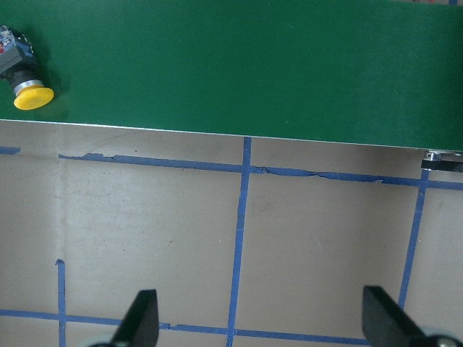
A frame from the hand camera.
> Need to align with the yellow button: what's my horizontal and vertical correction? Give it in centimeters.
21.9 to the left, 11.7 up
> how far away is the yellow button from the camera in this shot
Give it in centimeters. Leave out the unit.
34.1
